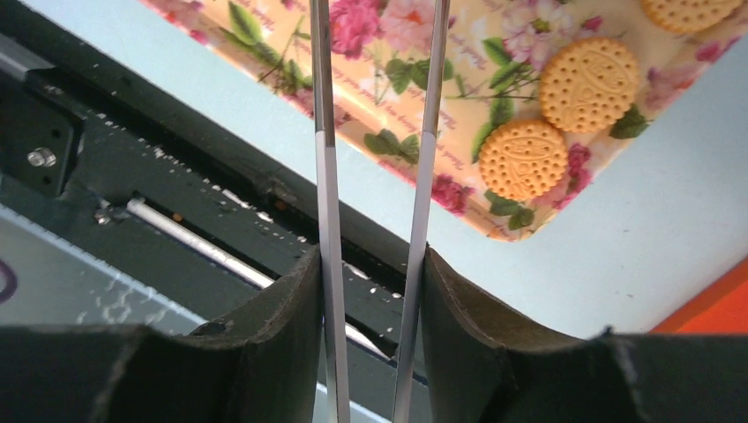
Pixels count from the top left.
Operator: Let me know whether the orange cookie located at (590, 74) exceeds 0.1 meters in width. Return a boolean.
Robot: false
Operator: Camera distance of the floral tray located at (507, 33)? [meters]
Robot: 0.196 meters
